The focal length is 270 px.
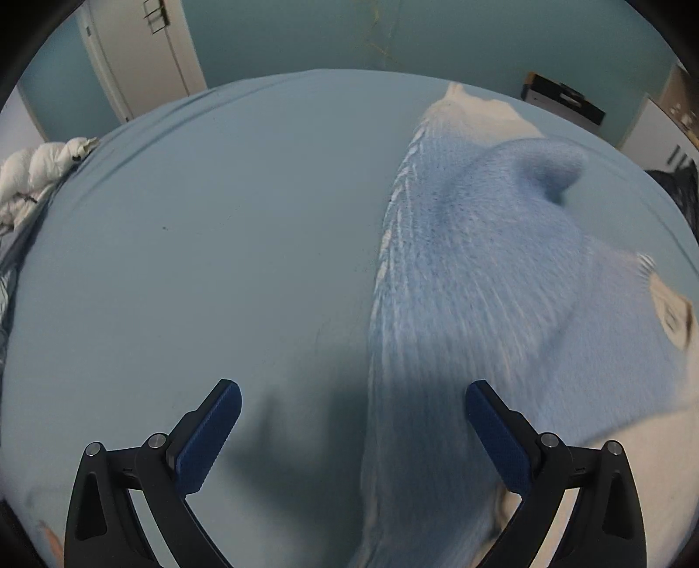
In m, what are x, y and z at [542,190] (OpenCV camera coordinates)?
(0.169, -0.100, 0.182)

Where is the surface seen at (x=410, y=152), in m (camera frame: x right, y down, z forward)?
(0.052, -0.135, 0.213)

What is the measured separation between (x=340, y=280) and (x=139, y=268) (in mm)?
180

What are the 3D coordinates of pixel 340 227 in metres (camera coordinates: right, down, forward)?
(-0.008, -0.052, 0.184)

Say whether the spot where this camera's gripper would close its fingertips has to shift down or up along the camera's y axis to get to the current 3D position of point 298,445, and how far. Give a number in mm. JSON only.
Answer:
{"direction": "down", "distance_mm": 41}

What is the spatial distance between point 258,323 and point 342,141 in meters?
0.190

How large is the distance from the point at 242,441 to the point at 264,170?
218mm

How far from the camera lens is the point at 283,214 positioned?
0.628ft

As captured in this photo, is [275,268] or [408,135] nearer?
[275,268]

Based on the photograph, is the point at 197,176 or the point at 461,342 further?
the point at 197,176

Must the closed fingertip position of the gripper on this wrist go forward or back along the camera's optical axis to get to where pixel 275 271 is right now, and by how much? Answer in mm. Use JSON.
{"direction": "forward", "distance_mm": 41}

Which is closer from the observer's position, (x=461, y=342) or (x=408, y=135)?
(x=461, y=342)

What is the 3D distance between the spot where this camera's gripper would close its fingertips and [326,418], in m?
0.030

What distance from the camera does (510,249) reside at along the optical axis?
158 mm

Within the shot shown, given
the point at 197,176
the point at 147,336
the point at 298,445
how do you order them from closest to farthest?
the point at 298,445 → the point at 147,336 → the point at 197,176

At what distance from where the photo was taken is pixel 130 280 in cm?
17.6

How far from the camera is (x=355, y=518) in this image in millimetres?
109

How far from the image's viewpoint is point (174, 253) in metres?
0.184

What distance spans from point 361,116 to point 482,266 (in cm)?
22.2

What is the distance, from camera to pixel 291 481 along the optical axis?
11.9 cm

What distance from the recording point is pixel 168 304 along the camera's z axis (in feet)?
0.541

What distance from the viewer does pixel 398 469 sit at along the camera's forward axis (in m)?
0.114

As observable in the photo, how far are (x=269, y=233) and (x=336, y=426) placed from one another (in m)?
0.137

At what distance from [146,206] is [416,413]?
0.313 m

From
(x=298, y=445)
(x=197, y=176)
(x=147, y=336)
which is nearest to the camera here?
(x=298, y=445)

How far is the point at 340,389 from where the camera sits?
0.140m

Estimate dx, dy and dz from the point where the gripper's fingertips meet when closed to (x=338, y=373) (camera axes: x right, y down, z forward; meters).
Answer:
(-0.007, 0.004, 0.013)
